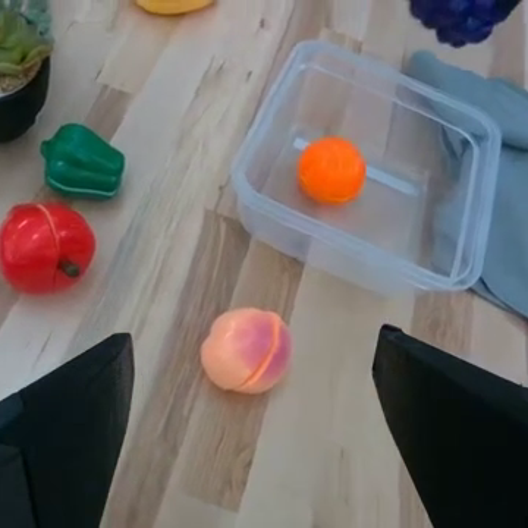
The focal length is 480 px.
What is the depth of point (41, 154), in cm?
32.7
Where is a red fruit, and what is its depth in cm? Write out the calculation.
Position in the image: (44, 236)
Edge pixels: (46, 204), (46, 292)
Apparent span = 292 - 204 = 88 px
Real span ≈ 5.4 cm
Depth = focal length · real span / apparent span = 480 · 5.4 / 88 = 29.5 cm
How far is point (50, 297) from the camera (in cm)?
31.2
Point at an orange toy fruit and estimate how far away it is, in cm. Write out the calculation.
Position in the image: (330, 167)
Edge pixels: (298, 170), (365, 170)
Apparent span = 365 - 298 = 67 px
Real span ≈ 5.0 cm
Depth = focal length · real span / apparent span = 480 · 5.0 / 67 = 35.8 cm
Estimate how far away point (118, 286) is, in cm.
32.4
